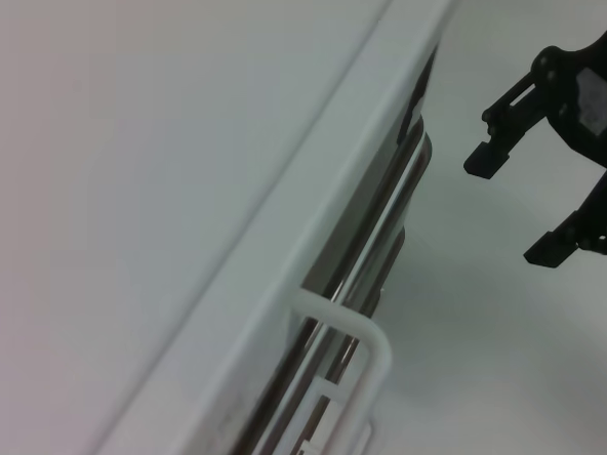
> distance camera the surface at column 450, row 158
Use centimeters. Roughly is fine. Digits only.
41
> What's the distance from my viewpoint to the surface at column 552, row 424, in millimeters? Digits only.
363
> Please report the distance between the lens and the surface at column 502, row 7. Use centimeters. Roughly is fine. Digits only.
45
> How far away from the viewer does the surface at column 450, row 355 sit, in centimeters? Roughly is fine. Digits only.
38
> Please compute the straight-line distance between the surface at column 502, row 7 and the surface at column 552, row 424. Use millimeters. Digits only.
284
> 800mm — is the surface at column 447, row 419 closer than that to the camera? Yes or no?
yes
